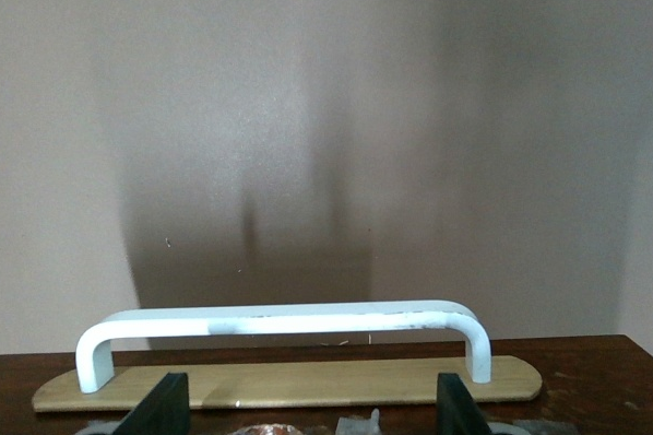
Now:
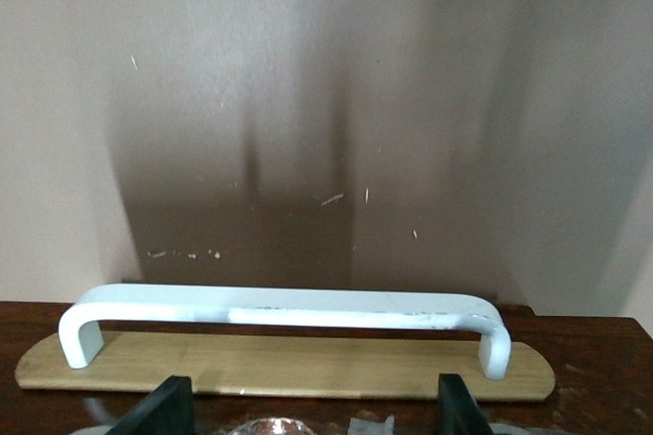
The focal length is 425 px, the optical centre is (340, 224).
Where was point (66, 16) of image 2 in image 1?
[117, 215]
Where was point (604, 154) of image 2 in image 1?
[582, 295]
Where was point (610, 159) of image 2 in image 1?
[589, 298]
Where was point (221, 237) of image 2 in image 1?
hidden
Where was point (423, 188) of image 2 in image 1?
[421, 334]
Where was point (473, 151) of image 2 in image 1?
[462, 299]
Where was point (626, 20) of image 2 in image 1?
[574, 188]
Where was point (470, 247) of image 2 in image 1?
hidden
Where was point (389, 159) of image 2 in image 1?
hidden
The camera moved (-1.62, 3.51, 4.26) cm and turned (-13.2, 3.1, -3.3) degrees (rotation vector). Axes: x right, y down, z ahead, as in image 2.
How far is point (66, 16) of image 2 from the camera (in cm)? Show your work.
Same point in image 1: (117, 215)
Lens distortion: small
Corrected for the turn = (117, 215) rotated by (13.2, -3.1, 3.3) degrees = (82, 98)
Shift in y = 98 − 16 = 82 px
Pixels from centre = 98 − 224 = -126 px
Depth = (focal length × move down − pixels from centre × move ahead) ÷ shift = (425 × 3.51 − (-126) × 4.26) ÷ 82 = (1491.75 − (-536.76)) ÷ 82 = 2028.51 ÷ 82 = 24.7 cm
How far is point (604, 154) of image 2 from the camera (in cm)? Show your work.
Same point in image 1: (582, 295)
Lens distortion: small
Corrected for the turn = (582, 295) rotated by (13.2, -3.1, 3.3) degrees = (548, 208)
Shift in x = 548 − 604 = -56 px
Pixels from centre = 548 − 340 = 208 px
Depth = (focal length × move right − pixels from centre × move ahead) ÷ shift = (425 × (-1.62) − 208 × 4.26) ÷ (-56) = (-688.5 − 886.08) ÷ (-56) = -1574.58 ÷ (-56) = 28.1 cm
